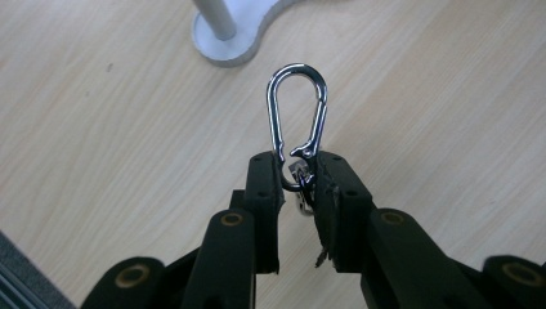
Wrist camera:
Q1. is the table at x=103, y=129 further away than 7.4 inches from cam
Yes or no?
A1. Yes

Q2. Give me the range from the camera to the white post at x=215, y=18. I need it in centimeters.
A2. Around 21.0 centimeters.

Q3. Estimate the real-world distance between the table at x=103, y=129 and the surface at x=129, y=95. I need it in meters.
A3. Best guess: 0.041 meters.

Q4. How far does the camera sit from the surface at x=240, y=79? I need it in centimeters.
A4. I'd say 25.4 centimeters.

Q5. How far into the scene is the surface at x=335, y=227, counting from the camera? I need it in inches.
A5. Estimated at 3.0 inches.

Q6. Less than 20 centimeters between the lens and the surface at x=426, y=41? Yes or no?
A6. No

